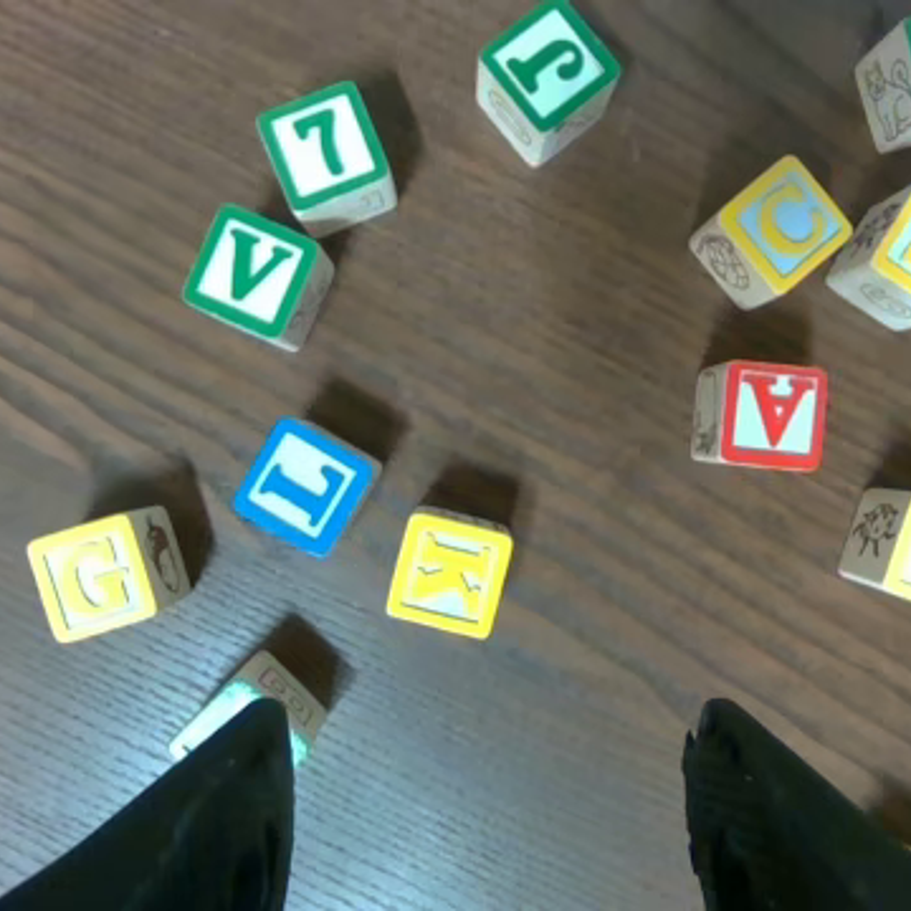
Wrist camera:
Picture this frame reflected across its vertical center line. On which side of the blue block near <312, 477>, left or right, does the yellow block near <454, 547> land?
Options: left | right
left
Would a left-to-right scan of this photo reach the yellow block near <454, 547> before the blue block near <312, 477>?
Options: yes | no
no
